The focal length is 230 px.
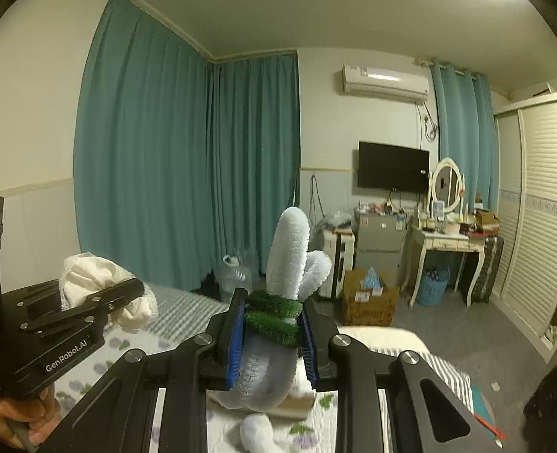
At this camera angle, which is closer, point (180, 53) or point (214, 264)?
point (180, 53)

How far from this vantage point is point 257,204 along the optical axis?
7.673 feet

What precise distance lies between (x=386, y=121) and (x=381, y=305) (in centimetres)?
164.2

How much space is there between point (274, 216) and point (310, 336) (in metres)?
2.27

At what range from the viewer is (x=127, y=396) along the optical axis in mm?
42

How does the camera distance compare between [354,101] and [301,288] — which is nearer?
[301,288]

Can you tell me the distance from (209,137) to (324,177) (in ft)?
4.00

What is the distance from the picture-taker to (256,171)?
2.28 meters

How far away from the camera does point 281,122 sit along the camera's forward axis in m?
2.11

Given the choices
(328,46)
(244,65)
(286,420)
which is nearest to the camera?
(286,420)

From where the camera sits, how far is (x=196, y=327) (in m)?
0.60

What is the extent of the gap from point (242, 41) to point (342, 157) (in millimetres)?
1559

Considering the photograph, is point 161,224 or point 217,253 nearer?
point 161,224

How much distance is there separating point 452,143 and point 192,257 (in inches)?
107.89

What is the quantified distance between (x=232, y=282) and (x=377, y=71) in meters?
2.27

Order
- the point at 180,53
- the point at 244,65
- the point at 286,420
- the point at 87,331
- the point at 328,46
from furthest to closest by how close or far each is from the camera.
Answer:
the point at 244,65
the point at 328,46
the point at 180,53
the point at 286,420
the point at 87,331

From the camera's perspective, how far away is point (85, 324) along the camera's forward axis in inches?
3.53

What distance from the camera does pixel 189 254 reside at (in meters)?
1.93

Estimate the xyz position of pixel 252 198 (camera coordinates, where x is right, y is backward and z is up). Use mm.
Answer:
(-262, -2314, 287)

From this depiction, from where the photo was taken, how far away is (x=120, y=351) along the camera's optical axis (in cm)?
44.5

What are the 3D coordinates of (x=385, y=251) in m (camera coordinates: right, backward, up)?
(0.889, -1.769, -0.204)

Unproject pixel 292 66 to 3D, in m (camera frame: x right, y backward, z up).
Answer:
(0.152, -1.968, 1.651)

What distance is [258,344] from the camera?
89 mm
